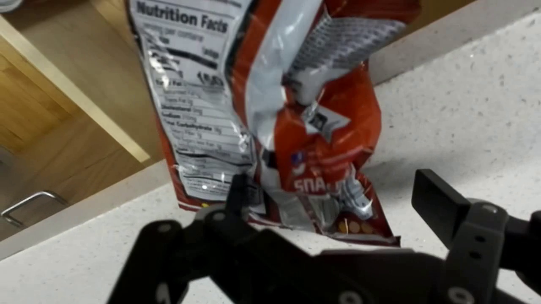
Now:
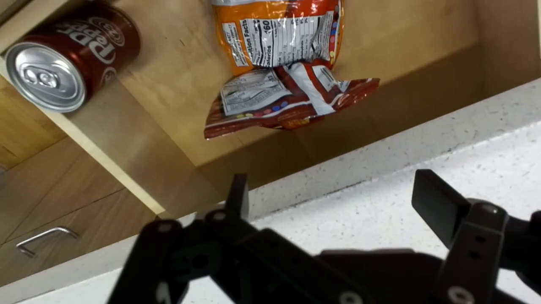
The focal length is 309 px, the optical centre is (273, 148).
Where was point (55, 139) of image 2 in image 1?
[60, 121]
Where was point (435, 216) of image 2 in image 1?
on the gripper
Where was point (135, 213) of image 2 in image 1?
[125, 172]
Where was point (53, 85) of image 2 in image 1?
out of view
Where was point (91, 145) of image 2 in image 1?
[52, 68]
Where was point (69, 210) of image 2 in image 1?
[61, 179]
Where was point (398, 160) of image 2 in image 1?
[451, 42]
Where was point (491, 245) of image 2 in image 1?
on the gripper
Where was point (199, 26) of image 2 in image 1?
out of view
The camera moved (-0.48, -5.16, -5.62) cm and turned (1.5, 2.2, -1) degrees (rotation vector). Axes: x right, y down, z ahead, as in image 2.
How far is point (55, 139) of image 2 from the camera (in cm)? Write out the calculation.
In image 1: (60, 121)
Lens distortion: small
Corrected for the turn = (60, 121) rotated by (-1.5, -2.2, 1) degrees = (43, 125)
Parallax in y = 125 − 139 = -14 px
Pixels from centre = 125 − 148 = -23 px
Depth = (focal length × move down − pixels from centre × move ahead) / parallax = (309 × (-5.16) − (-23) × (-5.62)) / (-14) = (-1594.44 − 129.26) / (-14) = -1723.7 / (-14) = 123.1 cm
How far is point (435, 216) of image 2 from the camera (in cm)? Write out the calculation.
In image 1: it moves with the camera, so can't triangulate
Estimated depth ≈ 13.9 cm
